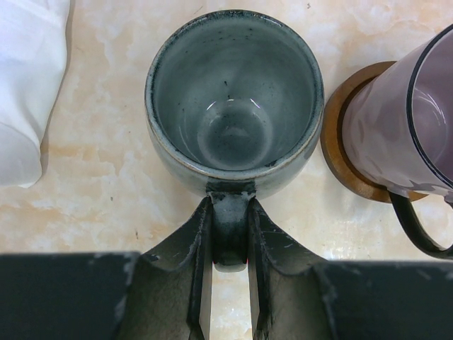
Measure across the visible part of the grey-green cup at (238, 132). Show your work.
Real size ≈ 8.2 cm
Opposite edges: (168, 169), (323, 89)
Size in the image = sqrt((323 - 168)^2 + (169 - 89)^2) = 174 px
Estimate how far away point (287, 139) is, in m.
0.154
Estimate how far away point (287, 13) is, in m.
0.220
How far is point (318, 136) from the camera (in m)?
0.134
